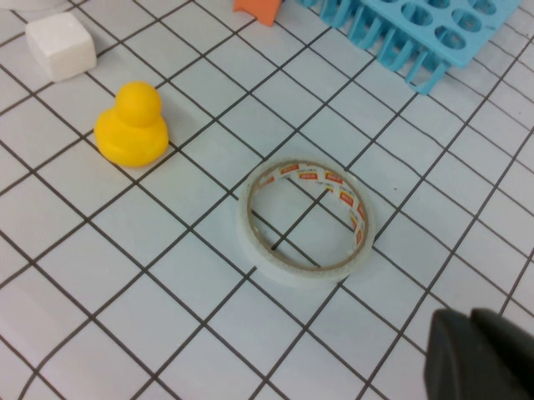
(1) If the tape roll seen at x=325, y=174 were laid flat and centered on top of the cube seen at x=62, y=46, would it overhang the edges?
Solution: Yes
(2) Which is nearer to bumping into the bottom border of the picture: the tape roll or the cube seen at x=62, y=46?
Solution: The tape roll
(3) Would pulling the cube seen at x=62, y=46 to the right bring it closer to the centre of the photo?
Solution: Yes
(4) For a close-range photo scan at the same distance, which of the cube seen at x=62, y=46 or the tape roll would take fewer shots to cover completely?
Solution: The cube
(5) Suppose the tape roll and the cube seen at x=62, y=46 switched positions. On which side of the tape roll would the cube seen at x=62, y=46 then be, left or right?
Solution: Right
